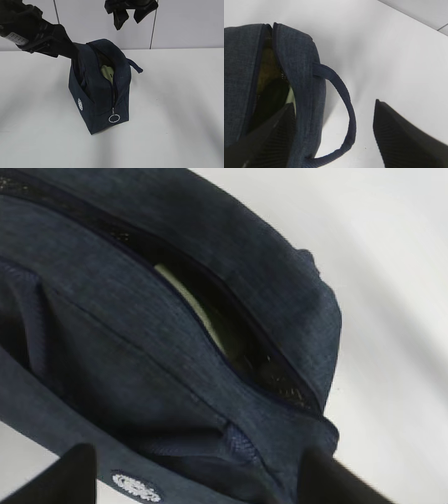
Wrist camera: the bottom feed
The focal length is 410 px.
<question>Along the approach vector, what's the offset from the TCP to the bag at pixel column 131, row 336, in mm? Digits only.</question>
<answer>63</answer>
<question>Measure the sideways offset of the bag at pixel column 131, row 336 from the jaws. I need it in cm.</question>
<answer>left 2.8</answer>
